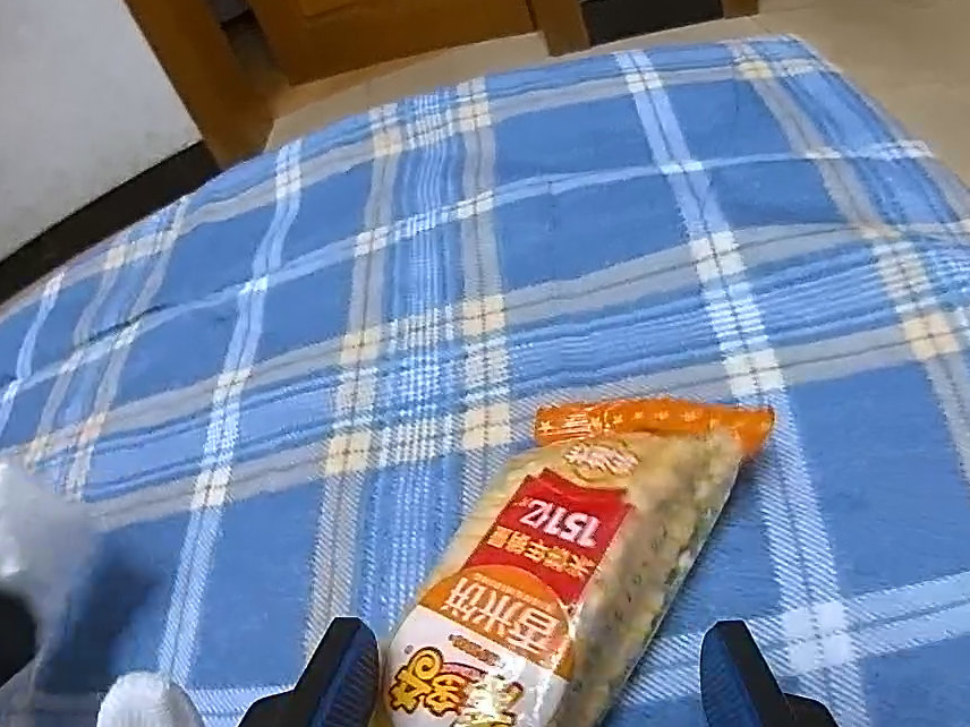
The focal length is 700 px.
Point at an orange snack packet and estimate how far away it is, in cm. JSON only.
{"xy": [545, 600], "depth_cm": 11.9}
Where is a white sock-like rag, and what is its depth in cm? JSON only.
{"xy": [149, 724], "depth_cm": 8.9}
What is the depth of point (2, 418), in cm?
24.4
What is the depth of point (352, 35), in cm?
167.0
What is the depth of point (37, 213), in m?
1.50
